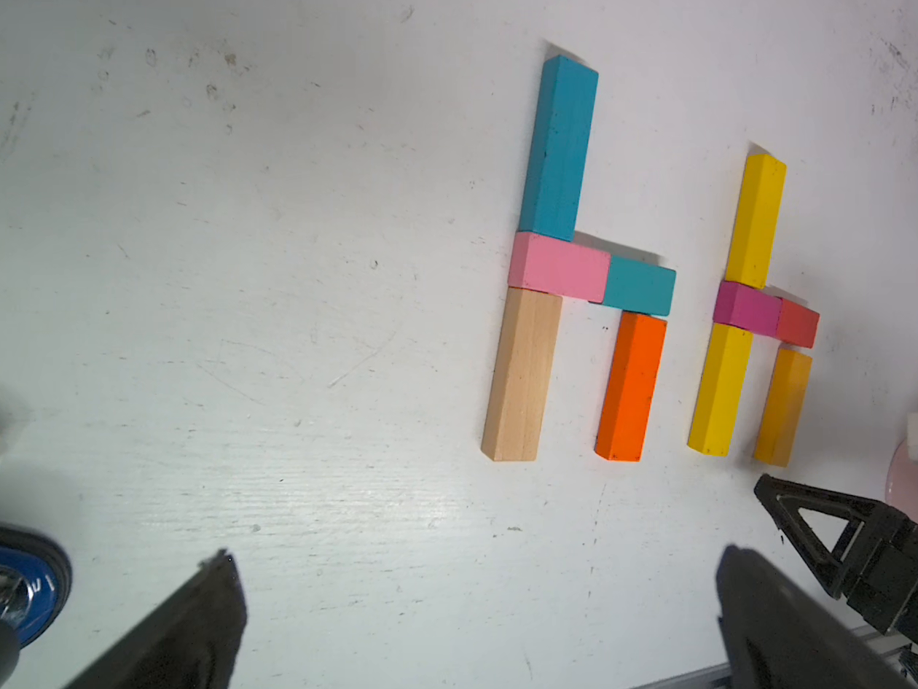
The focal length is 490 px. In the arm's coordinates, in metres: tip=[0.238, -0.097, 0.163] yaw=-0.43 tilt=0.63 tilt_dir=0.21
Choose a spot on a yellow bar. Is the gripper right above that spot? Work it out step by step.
Yellow bar: pixel (726, 357)
Spot straight below the gripper: (324, 382)
Offset right in the image ≈ 0.284 m
Offset up in the image ≈ -0.019 m (measured parallel to the ground, though from here the point appears above the landing spot)
Image right, in the arm's axes = (cos(yaw), sin(yaw)) = (cos(-0.43), sin(-0.43)) = (0.909, -0.417)
Image up, in the arm's axes = (-sin(yaw), cos(yaw)) = (0.417, 0.909)
Move = offset right × image right + offset up × image up = 0.284 × (0.909, -0.417) + (-0.019) × (0.417, 0.909) = (0.250, -0.136) m
New position = tip + move = (0.238, -0.097) + (0.250, -0.136) = (0.488, -0.233) m
Distance to move = √(0.250² + (-0.136)²) = 0.285 m
Lined up (within 0.02 m)? 0.285 ≥ 0.02, so no
